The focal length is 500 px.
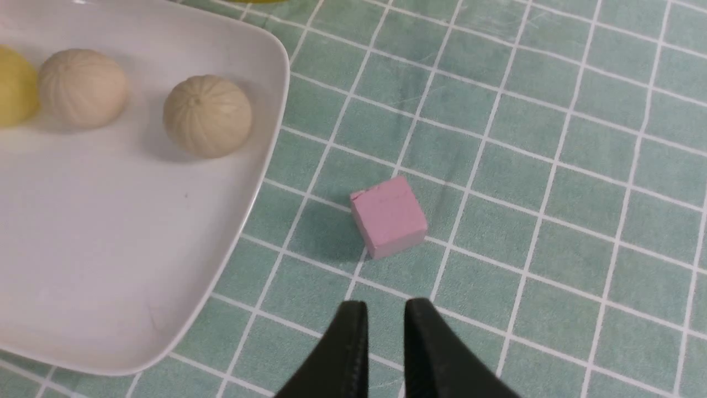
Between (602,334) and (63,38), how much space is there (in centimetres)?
41.6

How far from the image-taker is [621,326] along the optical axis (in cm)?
30.5

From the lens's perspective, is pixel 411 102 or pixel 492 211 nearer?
pixel 492 211

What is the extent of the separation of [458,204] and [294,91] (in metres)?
0.14

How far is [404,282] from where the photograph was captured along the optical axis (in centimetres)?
31.7

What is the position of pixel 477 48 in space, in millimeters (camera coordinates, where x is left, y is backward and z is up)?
(-85, -376, 120)

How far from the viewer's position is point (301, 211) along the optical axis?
334mm

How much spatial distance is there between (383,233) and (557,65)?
19.4 cm

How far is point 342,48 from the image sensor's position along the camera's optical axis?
14.89 inches

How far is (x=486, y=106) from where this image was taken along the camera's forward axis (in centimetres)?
35.9

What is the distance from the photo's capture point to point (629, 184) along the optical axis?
13.26 inches

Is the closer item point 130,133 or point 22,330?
point 22,330

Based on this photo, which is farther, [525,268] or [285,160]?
[285,160]

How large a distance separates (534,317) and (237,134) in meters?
0.22

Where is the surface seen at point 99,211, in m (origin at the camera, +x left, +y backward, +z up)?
(0.170, -0.323, -0.002)

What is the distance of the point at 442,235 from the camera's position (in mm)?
327

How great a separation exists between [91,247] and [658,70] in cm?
40.8

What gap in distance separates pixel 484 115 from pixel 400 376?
0.615 feet

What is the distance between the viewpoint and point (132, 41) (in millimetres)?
359

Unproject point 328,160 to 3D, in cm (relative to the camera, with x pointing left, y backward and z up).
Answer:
(2.5, -34.7, 3.4)

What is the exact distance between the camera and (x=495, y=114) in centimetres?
35.7
